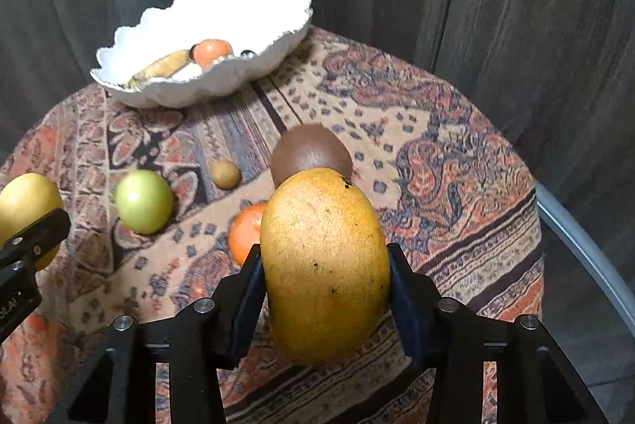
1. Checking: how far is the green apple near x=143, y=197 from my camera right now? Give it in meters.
0.176 meters.
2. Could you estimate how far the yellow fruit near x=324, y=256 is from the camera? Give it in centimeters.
9.3 centimeters.
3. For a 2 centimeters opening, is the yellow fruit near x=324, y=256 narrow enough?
No.
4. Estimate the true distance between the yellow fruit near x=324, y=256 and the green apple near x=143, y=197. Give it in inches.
6.0 inches.
